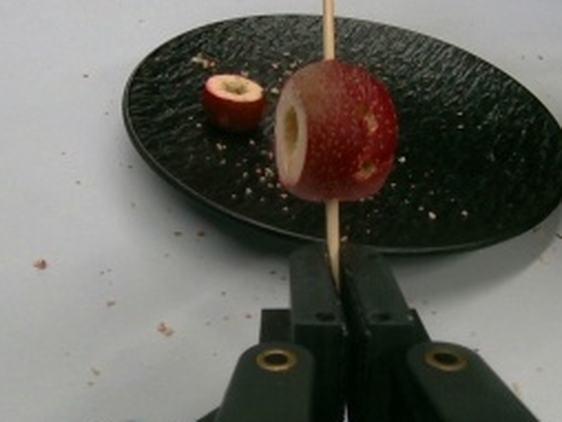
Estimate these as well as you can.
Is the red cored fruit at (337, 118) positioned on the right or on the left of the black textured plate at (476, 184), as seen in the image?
left

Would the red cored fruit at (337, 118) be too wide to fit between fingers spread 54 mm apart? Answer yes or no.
no

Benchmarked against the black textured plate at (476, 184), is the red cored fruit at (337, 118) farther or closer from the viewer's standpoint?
closer

